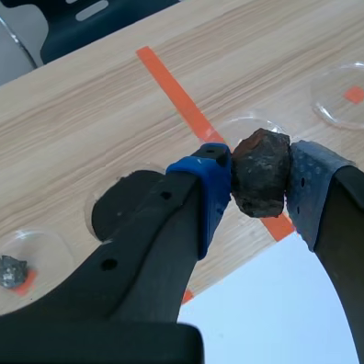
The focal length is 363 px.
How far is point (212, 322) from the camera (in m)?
0.277
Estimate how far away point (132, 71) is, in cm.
46.2
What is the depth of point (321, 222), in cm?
11.8
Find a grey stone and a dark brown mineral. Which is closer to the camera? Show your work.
Grey stone: at (13, 270), depth ≈ 30.5 cm
Dark brown mineral: at (262, 173), depth ≈ 13.5 cm
Depths: 13.5 < 30.5
Closer: dark brown mineral
